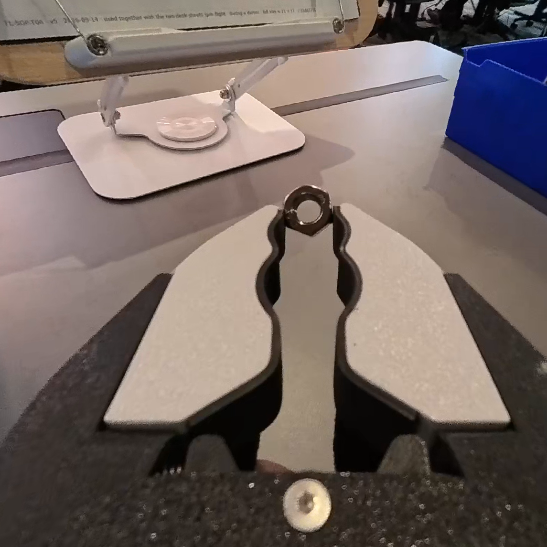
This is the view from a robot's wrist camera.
[request] Range to pixel (463, 31)?
Options: 318.3 cm | 174.4 cm
[reply] 318.3 cm
[request] Depth reading at pixel (119, 398)?
Options: 7.1 cm | 11.7 cm | 4.4 cm
[reply] 7.1 cm
[request] Measure pixel (402, 205) to pixel (78, 342), straight line.
Options: 28.3 cm | 13.2 cm | 130.2 cm | 60.7 cm
[reply] 28.3 cm
